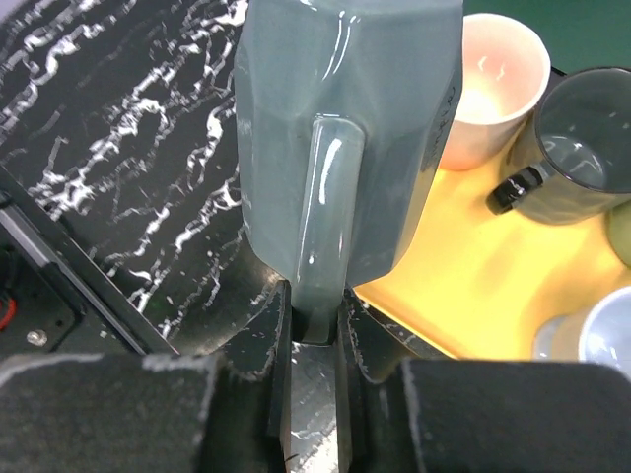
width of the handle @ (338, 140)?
0.6 inches
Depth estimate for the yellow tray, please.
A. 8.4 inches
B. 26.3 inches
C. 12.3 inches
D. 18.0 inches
C
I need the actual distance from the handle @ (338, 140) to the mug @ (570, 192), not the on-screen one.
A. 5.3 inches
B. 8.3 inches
B
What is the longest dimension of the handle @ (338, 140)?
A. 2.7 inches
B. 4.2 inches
A
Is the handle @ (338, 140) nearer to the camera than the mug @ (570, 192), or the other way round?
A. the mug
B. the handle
B
